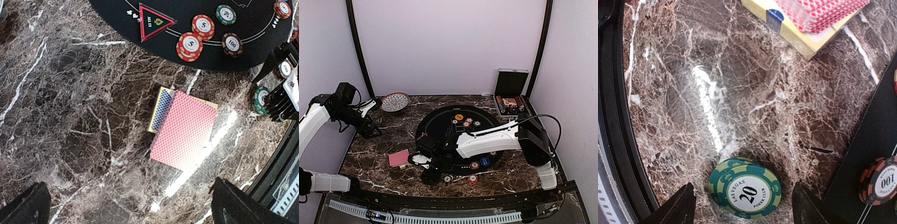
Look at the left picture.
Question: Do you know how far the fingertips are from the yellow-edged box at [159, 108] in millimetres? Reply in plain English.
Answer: Around 187 mm, I'd say.

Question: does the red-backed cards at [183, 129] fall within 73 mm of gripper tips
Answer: no

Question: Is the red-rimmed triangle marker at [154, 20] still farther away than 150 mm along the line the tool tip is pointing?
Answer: yes

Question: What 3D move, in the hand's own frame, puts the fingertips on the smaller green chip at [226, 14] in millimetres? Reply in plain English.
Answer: 173 mm right, 82 mm up and 273 mm forward.

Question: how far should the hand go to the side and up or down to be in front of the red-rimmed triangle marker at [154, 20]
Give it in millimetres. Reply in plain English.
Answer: 42 mm right and 61 mm up, roughly.

